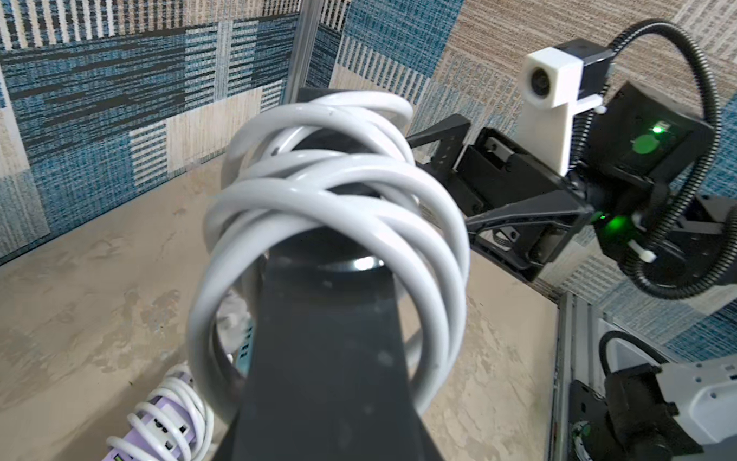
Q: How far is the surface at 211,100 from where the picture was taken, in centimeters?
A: approx. 63.1 cm
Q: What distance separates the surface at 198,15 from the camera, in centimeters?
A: approx. 51.8 cm
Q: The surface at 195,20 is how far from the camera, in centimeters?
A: approx. 51.5 cm
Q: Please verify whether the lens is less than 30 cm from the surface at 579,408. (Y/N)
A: N
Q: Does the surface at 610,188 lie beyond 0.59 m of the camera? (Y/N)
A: N
